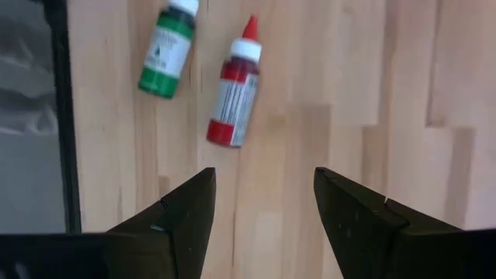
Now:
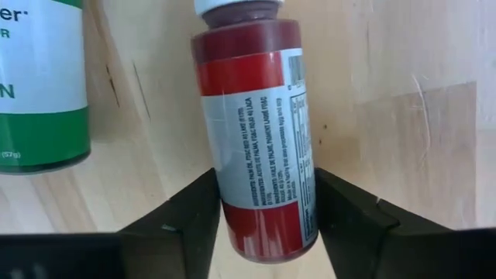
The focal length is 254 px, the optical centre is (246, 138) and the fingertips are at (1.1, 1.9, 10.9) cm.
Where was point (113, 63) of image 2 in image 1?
[193, 66]
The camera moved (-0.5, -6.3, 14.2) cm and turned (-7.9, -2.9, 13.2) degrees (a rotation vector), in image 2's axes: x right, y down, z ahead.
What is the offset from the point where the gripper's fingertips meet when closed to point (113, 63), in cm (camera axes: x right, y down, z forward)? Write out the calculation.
In image 1: (193, 66)
Lens distortion: small
With the camera's turn undone = (193, 66) rotated by (7.9, 2.9, -13.2) degrees = (184, 41)
Parallax in x = 184 - 113 = 71 px
Pixels from centre = 184 - 246 = -62 px
Depth = (focal length * move right - pixels from centre * move ahead) / parallax = (254 * (-0.5) - (-62) * 14.2) / 71 = (-127 - (-880.4)) / 71 = 753.4 / 71 = 10.6 cm
Right of the camera = (x - centre x) * depth / focal length = (113 - 246) * 10.6 / 254 = -5.6 cm
Down from the camera = (y - centre y) * depth / focal length = (63 - 138) * 10.6 / 254 = -3.1 cm
From the fingertips = (right, down, depth) - fingertips = (-5.6, -3.1, 10.6) - (1.1, 1.9, 10.9) = (-6.7, -5.0, -0.3) cm
Between the fingers? no
